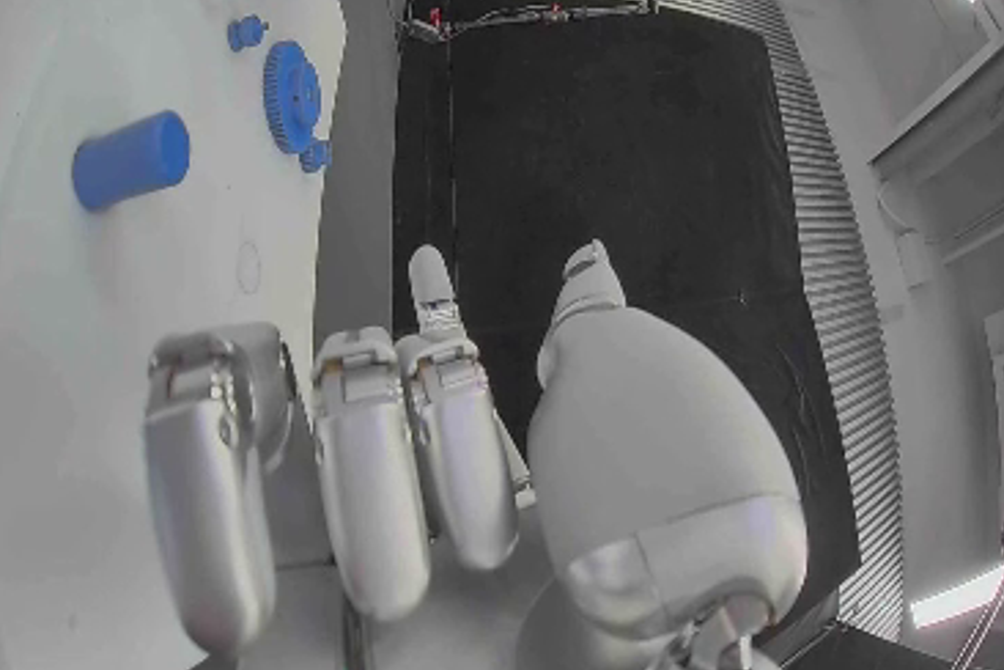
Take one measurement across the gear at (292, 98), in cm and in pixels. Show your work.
Actual size ≈ 5.9 cm
Edges: (292, 42), (292, 152)
Size in the image = 152 − 42 = 110 px
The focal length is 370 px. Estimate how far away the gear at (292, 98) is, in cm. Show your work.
Distance = focal length × actual size / size in the image = 370 × 5.9 / 110 = 19.8 cm
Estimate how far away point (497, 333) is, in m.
0.859
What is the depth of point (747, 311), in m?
1.072
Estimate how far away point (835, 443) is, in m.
1.018
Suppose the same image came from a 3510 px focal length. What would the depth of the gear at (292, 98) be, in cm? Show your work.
Distance = focal length × actual size / size in the image = 3510 × 5.9 / 110 = 188.3 cm
